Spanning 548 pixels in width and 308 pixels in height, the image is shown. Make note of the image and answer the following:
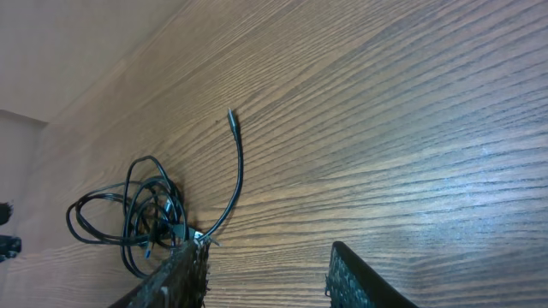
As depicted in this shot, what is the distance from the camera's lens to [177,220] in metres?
0.343

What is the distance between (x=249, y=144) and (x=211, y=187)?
0.071 m

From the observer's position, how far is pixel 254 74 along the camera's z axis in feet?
1.098

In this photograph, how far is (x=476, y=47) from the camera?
20.1 cm

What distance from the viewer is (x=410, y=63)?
0.744 feet

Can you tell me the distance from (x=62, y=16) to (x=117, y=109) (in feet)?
0.602

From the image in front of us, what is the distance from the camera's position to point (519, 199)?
0.549 ft

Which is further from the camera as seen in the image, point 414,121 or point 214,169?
point 214,169

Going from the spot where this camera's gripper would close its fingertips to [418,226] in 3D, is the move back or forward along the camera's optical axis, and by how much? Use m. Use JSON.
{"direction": "forward", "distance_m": 0.101}

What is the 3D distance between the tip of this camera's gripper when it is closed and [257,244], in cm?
18.7

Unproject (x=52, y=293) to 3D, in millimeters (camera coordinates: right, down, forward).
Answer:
(-414, 266, 520)

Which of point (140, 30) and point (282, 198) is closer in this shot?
point (282, 198)

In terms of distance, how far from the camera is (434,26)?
0.730 feet

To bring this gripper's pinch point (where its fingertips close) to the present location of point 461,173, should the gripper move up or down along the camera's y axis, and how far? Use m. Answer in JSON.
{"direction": "up", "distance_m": 0.021}

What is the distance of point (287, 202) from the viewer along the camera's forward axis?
26.4 cm

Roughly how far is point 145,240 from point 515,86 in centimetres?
40.7

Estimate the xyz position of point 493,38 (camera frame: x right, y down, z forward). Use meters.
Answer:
(0.158, -0.082, 0.196)

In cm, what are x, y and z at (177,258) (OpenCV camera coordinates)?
(-2.6, 2.9, 7.6)

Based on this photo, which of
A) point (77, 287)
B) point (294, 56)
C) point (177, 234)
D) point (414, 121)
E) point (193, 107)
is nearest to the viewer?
point (414, 121)

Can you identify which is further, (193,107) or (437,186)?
(193,107)

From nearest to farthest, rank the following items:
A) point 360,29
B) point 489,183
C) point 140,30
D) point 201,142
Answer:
point 489,183 → point 360,29 → point 201,142 → point 140,30

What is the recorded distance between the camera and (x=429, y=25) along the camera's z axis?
22.5cm

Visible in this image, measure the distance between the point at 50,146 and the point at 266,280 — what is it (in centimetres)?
79.9

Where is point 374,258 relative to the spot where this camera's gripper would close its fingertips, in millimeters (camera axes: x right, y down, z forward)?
(77, 45, 112)

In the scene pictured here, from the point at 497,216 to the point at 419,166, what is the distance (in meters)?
0.054

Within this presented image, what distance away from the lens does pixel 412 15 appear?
0.236m

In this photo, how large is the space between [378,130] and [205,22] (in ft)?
1.099
